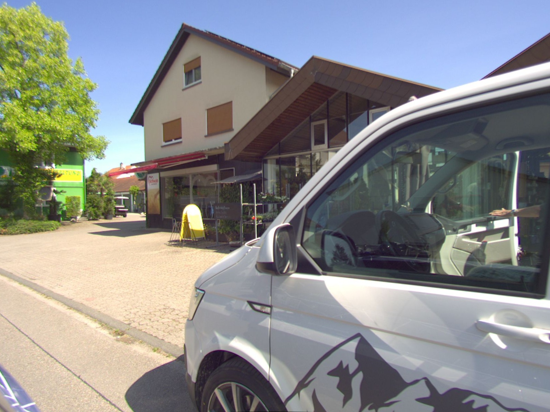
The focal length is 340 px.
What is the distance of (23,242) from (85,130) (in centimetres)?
699

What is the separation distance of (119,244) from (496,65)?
15.0m

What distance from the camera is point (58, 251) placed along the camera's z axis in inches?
504

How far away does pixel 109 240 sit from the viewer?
15.8 meters

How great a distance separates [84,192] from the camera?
2767 cm

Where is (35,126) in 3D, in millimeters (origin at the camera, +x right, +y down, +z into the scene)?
(-11932, -3856, 16955)

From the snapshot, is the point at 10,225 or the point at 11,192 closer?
the point at 10,225

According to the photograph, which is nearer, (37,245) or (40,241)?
(37,245)

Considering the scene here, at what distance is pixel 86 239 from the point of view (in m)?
16.8

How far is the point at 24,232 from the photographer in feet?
61.4

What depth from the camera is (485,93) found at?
108 centimetres

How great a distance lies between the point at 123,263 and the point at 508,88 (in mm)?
9897

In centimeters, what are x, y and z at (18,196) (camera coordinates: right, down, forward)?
(-1754, -61, 2333)

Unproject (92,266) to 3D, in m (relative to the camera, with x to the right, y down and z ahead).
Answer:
(-4.84, 1.57, 9.10)

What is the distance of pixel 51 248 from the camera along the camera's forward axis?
1387cm

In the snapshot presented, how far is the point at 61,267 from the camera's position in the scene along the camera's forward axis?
902 centimetres

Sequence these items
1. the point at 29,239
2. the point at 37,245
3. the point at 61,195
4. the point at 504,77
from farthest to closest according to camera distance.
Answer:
the point at 61,195
the point at 29,239
the point at 37,245
the point at 504,77

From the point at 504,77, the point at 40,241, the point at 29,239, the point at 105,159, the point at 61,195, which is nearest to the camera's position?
the point at 504,77

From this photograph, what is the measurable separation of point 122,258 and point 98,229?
1478 cm

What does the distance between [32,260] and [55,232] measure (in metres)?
11.2

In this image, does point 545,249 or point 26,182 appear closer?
point 545,249

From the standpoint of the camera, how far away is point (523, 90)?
1.01 metres

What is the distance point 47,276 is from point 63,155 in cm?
1733
